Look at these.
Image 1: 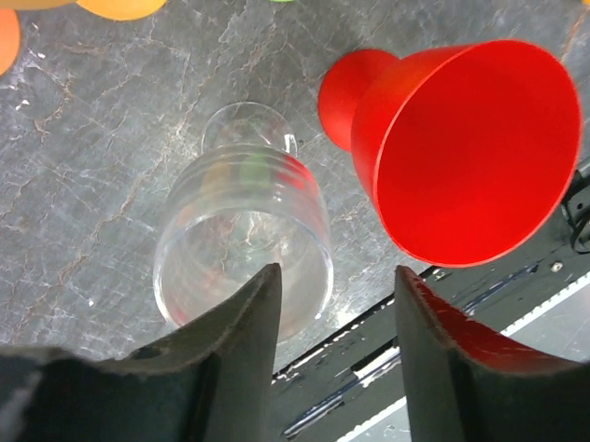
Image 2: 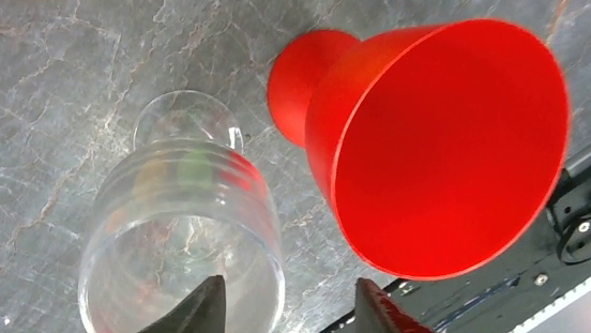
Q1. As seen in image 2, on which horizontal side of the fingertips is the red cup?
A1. right

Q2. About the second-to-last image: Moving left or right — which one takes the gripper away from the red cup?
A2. left

